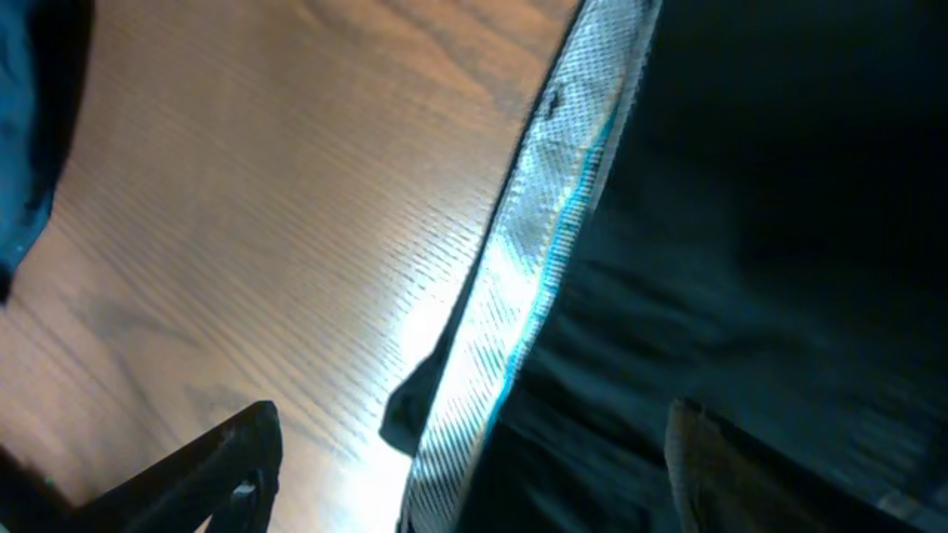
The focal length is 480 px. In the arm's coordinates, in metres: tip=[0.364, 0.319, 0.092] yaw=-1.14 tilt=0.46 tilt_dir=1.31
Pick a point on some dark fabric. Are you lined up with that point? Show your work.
Dark fabric: pixel (45, 24)
Where the gripper would land: (559, 323)
Offset right in the picture ≈ -0.264 m
Offset up in the picture ≈ 0.134 m
Picture right, in the arm's axes = (cos(yaw), sin(yaw)) = (cos(-1.14), sin(-1.14)) = (0.418, -0.909)
Picture up, in the arm's axes = (-sin(yaw), cos(yaw)) = (0.909, 0.418)
Move = offset right × picture right + offset up × picture up = -0.264 × (0.418, -0.909) + 0.134 × (0.909, 0.418) = (0.011, 0.296) m
Goal = tip + move = (0.364, 0.319) + (0.011, 0.296) = (0.375, 0.615) m
Distance to move = √(0.011² + 0.296²) = 0.296 m
Lined up (within 0.02 m)? 0.296 ≥ 0.02, so no
